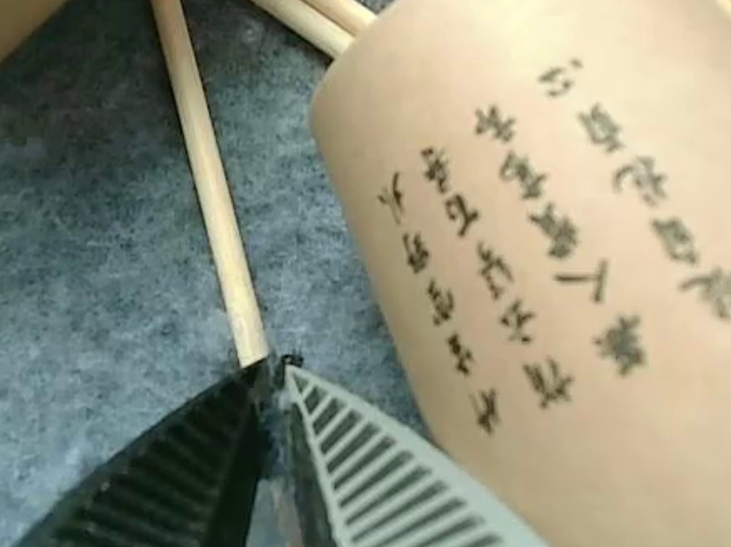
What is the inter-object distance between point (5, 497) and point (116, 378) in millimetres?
29

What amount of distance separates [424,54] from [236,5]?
70 mm

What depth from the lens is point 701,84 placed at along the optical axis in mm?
80

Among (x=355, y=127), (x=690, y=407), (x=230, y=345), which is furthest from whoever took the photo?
(x=230, y=345)

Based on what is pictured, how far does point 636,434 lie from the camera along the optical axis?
0.247ft

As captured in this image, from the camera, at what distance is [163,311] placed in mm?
137

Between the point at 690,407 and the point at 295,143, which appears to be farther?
the point at 295,143

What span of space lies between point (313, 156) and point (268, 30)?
2.6 centimetres

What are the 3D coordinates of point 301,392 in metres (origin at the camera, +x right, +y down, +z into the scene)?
(-0.010, 0.018, 0.117)

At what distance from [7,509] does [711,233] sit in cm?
12.3

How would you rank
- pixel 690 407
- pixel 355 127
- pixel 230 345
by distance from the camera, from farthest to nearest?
pixel 230 345 → pixel 355 127 → pixel 690 407

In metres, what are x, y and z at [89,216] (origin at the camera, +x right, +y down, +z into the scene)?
(-0.052, -0.011, 0.139)

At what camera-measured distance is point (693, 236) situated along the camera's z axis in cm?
7.6

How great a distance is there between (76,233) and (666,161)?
104 millimetres

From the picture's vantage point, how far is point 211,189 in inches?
5.40

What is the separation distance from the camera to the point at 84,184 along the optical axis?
140 millimetres

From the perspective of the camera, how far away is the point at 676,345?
7.4cm

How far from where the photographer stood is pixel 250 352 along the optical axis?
0.440 ft

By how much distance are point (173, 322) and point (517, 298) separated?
75mm

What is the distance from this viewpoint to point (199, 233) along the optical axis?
5.46 inches

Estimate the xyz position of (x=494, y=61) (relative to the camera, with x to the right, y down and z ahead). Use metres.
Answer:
(0.014, -0.023, 0.084)

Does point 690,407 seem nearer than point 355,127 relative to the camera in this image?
Yes

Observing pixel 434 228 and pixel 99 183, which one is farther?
pixel 99 183
